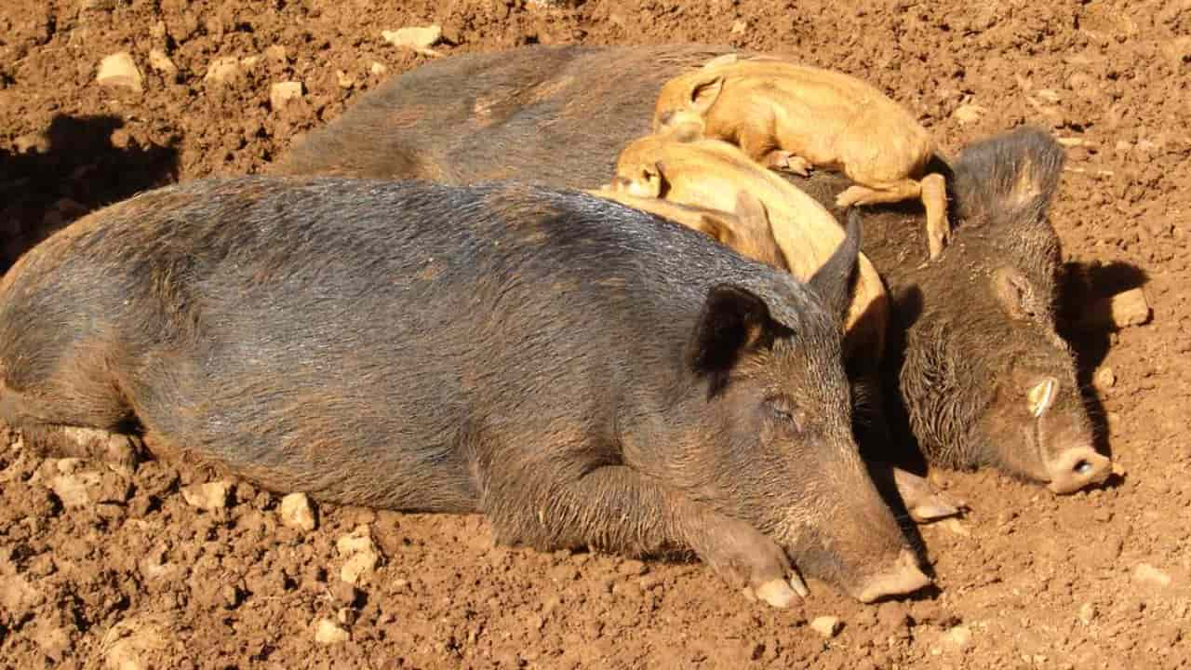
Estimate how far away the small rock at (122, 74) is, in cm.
661.7
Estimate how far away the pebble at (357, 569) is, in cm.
440.6
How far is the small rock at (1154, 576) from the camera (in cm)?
446.9
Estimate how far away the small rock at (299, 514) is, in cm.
459.0
